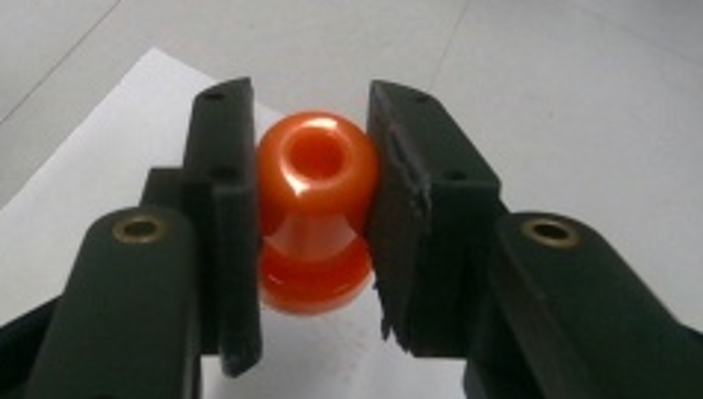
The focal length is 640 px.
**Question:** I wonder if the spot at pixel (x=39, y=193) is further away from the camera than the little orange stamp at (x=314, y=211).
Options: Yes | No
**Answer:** Yes

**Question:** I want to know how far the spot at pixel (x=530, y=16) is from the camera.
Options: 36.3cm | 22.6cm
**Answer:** 22.6cm

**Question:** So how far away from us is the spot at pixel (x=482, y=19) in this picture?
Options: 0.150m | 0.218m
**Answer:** 0.218m

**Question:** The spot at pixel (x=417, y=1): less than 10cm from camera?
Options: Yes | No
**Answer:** No

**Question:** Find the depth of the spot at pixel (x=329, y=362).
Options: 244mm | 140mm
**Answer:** 140mm

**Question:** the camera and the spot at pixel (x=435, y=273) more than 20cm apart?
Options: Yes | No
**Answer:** No

